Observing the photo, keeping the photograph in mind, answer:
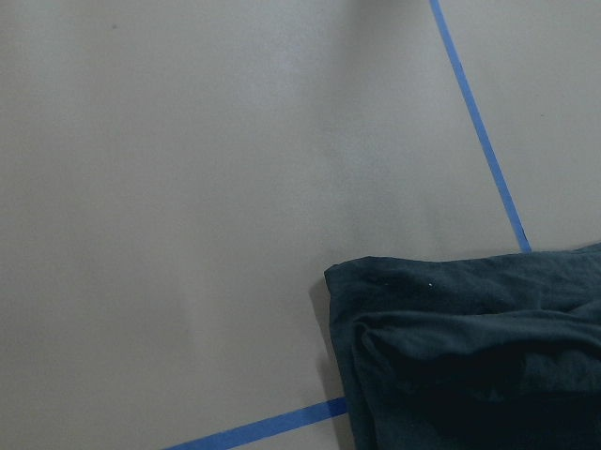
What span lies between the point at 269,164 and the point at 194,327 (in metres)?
0.122

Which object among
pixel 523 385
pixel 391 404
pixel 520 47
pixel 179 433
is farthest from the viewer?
pixel 520 47

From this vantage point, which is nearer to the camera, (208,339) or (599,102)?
(208,339)

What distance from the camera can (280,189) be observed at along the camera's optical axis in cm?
30.7

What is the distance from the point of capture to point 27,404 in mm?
231

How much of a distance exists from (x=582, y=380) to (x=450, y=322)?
10.6cm

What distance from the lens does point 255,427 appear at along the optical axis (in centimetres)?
25.7

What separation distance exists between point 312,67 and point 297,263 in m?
0.161

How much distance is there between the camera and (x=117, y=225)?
0.271m

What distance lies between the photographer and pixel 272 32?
0.346 meters

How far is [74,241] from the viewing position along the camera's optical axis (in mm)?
262

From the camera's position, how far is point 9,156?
0.874 ft

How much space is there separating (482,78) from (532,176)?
0.099 metres

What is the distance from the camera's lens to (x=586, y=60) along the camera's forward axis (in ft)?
1.431

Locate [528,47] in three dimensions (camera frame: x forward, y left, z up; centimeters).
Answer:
(41.9, -21.9, 17.4)

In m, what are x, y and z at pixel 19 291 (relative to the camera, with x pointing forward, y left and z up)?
(0.247, 0.159, -0.036)

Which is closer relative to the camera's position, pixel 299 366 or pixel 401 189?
pixel 299 366

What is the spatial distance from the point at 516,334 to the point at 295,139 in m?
0.205

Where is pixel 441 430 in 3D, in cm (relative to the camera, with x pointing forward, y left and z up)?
(27.5, -8.9, -12.8)

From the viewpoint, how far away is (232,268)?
281 millimetres

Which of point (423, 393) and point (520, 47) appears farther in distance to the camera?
point (520, 47)

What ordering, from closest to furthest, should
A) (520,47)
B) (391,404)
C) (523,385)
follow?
(391,404), (523,385), (520,47)
